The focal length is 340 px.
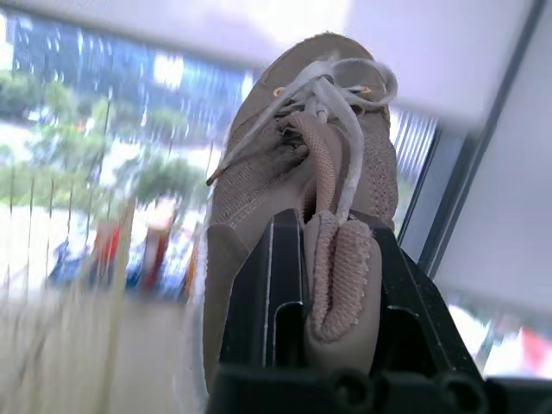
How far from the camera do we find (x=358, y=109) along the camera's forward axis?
0.437ft

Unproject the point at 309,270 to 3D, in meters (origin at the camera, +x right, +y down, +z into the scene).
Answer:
(0.006, 0.012, 0.066)

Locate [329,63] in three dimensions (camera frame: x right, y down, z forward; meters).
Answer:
(0.022, -0.060, 0.140)

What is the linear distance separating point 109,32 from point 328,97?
91.9 centimetres

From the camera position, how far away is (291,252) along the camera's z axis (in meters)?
0.07

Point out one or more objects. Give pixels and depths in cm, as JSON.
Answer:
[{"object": "tan shoe", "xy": [297, 165], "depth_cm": 12.1}]

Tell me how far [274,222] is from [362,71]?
0.10m

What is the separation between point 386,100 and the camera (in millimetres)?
140

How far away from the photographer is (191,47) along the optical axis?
0.86 m

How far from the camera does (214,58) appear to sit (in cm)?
87.7

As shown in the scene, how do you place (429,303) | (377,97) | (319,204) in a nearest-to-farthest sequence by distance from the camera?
(429,303) → (319,204) → (377,97)

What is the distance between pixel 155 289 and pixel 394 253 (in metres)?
0.79

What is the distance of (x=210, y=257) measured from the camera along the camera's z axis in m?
0.11

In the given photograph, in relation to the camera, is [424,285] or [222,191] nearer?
[424,285]

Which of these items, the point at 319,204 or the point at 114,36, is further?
the point at 114,36

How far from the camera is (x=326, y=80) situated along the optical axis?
130mm

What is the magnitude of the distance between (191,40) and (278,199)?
89.0 centimetres

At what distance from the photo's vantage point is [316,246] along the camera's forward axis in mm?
70
